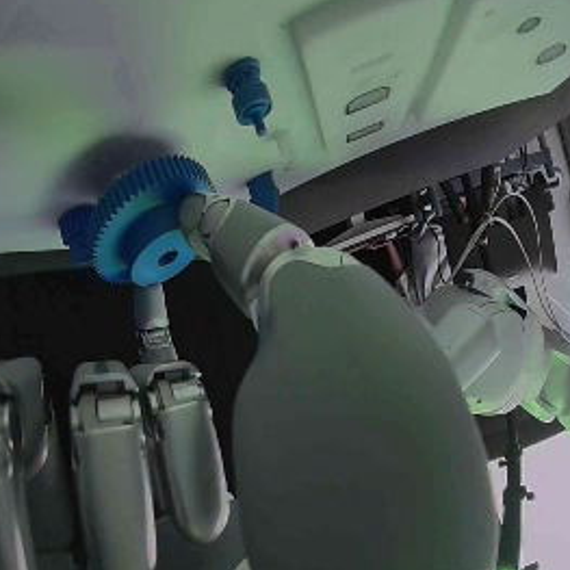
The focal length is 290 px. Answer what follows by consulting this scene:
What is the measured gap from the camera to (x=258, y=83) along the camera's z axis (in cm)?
9.5

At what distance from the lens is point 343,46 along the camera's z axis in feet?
0.311

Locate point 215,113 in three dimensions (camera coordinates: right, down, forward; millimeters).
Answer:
(-28, -59, 116)

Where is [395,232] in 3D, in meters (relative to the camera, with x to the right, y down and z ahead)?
(0.572, -0.221, 1.474)

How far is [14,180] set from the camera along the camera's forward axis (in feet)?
0.255

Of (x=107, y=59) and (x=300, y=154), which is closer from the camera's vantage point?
(x=107, y=59)

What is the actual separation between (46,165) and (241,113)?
7.5 cm

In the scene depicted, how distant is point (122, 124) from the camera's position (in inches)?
3.63

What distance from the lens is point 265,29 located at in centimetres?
8.4

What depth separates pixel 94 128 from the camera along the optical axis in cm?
8.5

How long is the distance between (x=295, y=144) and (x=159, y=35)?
11.8cm

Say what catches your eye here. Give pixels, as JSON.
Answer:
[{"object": "gear", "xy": [137, 228]}]

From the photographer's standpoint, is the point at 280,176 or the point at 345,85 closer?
the point at 345,85

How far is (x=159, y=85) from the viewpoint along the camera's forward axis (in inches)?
3.35

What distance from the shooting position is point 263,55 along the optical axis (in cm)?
9.5

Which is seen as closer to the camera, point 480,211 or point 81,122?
point 81,122

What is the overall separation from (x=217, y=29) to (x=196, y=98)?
3.0 centimetres
